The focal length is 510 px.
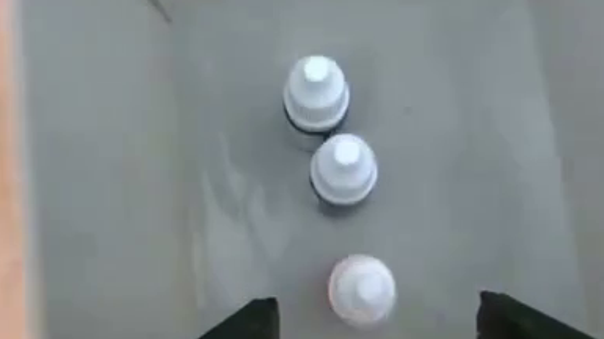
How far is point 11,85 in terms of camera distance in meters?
0.181

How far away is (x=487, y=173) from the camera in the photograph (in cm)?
16.5

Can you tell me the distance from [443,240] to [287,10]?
3.68 inches

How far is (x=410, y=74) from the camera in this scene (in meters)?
0.173

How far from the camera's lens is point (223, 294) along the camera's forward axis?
0.162 m

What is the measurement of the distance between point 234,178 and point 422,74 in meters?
0.072

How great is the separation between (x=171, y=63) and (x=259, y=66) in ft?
0.099

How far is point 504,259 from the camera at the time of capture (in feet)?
0.523

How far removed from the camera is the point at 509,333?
85 millimetres

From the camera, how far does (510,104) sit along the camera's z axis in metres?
0.169

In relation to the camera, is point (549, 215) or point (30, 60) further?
point (30, 60)

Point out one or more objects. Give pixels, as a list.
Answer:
- tray (104, 245)

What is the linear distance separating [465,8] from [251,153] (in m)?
0.088

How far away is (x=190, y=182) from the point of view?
0.558 feet

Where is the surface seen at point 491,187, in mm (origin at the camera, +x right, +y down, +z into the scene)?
(63, 6, 164)

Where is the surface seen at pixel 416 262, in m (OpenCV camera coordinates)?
(0.037, 0.030, 0.161)

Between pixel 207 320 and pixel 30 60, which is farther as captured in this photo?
pixel 30 60
